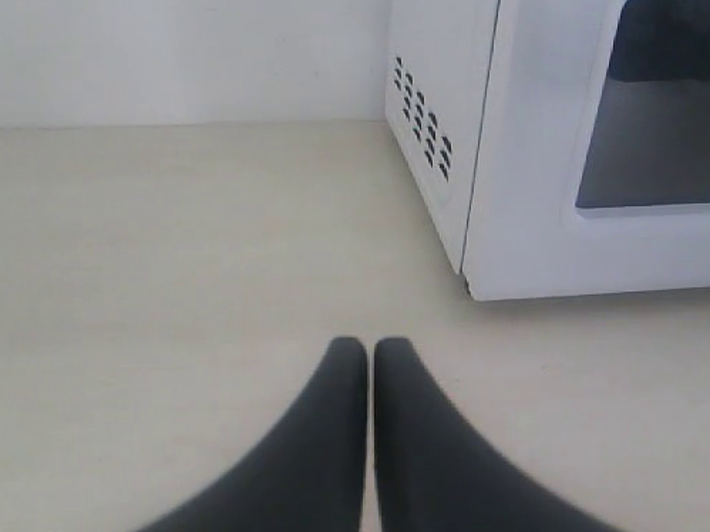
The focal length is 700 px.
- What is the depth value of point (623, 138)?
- 0.38 m
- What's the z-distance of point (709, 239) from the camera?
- 0.43 m
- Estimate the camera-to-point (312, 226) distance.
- 0.52 m
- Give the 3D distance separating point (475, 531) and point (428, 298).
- 0.39 m
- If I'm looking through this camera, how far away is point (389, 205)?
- 0.55 m
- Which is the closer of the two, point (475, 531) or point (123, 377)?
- point (475, 531)
